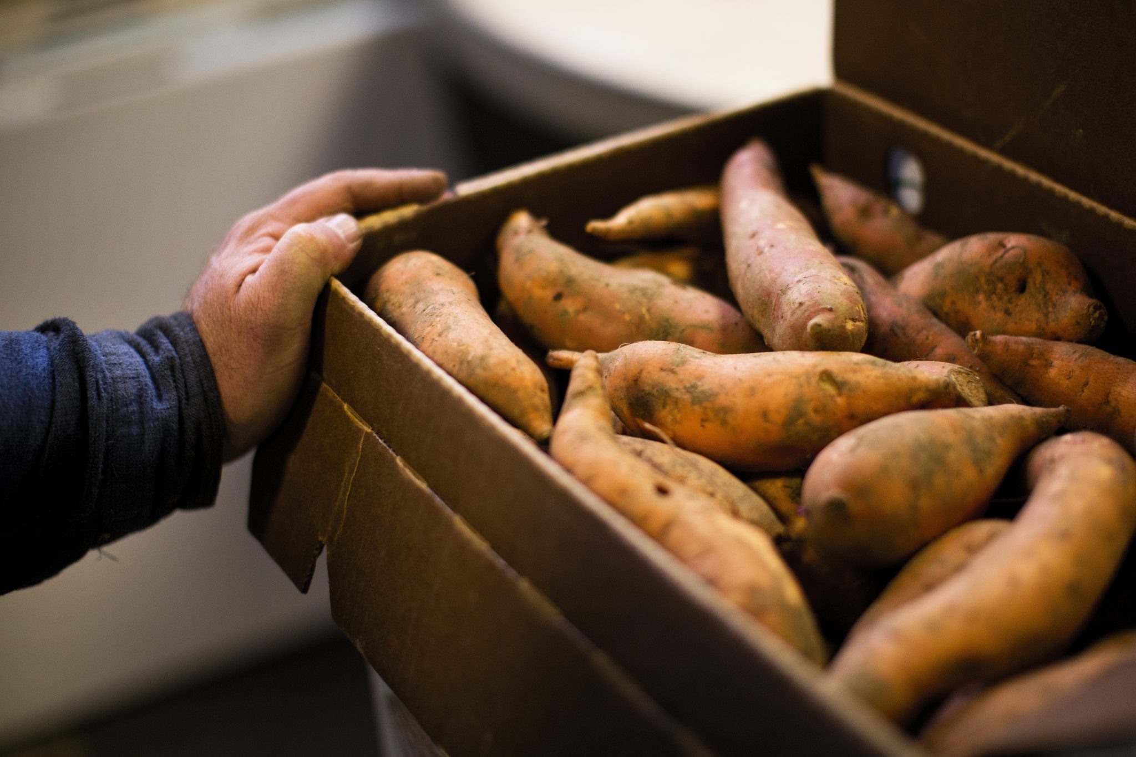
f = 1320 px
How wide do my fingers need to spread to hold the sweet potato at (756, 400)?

5.1cm

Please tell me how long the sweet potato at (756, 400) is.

18.5cm

